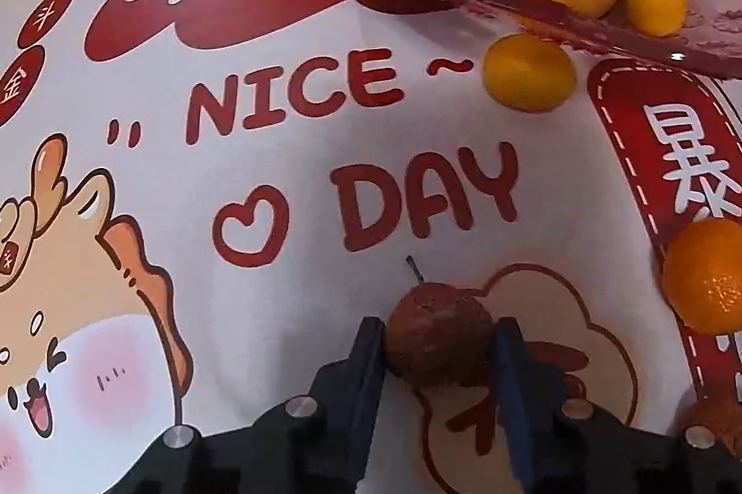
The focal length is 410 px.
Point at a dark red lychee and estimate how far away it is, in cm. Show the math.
Location: (438, 341)
Edges: (387, 319), (493, 330)
Apparent span = sqrt((493 - 387)^2 + (330 - 319)^2) = 107 px
Actual span ≈ 3.0 cm
Distance = focal length * actual span / apparent span = 410 * 3.0 / 107 = 11.5 cm
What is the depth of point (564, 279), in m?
0.140
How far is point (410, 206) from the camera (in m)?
0.143
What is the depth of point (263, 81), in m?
0.155
